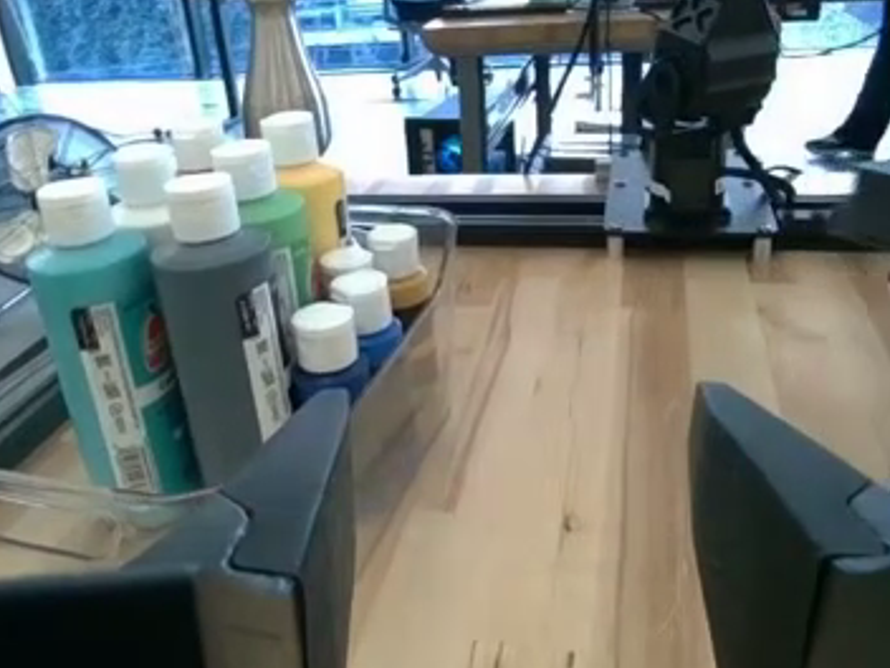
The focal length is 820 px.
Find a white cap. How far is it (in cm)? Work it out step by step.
Location: (324, 322)
Endpoints: (319, 302), (330, 372)
Size in the image = √((330 − 319)² + (372 − 302)²) = 71 px
Real size ≈ 3.1 cm
Depth = focal length × real size ÷ size in the image = 820 × 3.1 ÷ 71 = 35.8 cm
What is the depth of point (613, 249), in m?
0.634
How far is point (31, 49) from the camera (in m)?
4.547
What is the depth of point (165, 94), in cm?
429.1
